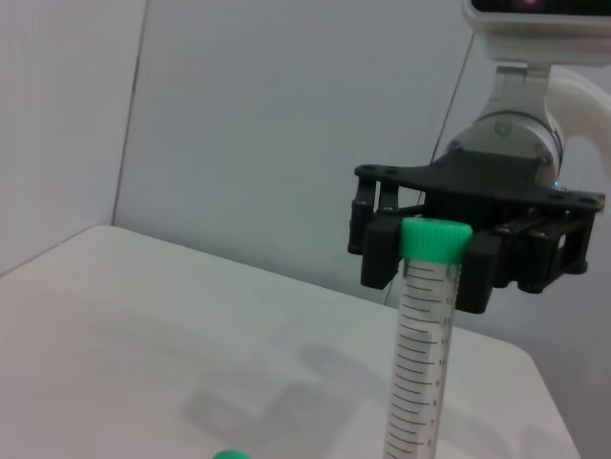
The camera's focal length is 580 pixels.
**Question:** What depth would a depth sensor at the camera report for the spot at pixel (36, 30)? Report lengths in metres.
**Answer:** 0.508 m

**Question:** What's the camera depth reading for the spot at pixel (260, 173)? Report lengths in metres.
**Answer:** 0.743 m

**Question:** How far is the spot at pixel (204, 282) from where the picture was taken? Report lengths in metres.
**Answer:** 0.678 m

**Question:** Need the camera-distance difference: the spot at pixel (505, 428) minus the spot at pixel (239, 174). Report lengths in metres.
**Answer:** -0.193 m

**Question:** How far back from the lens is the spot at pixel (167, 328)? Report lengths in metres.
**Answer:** 0.560 m

